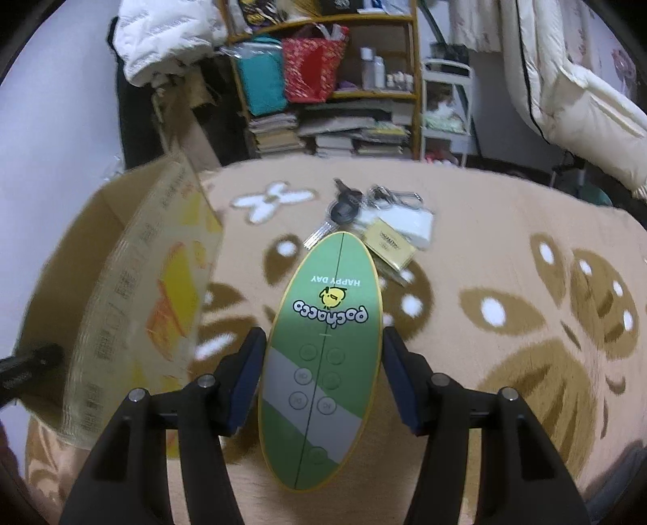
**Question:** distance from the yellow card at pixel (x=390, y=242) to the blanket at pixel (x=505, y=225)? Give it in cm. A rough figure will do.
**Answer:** ~15 cm

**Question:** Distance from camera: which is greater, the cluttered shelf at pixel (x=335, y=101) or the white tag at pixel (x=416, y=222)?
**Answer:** The cluttered shelf

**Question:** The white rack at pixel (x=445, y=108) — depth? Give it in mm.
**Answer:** ~724 mm

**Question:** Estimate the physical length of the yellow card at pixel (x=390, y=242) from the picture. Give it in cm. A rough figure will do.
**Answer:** ~5 cm

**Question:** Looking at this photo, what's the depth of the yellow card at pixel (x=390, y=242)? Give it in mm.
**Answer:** ~220 mm

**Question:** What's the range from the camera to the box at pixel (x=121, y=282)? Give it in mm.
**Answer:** ~104 mm

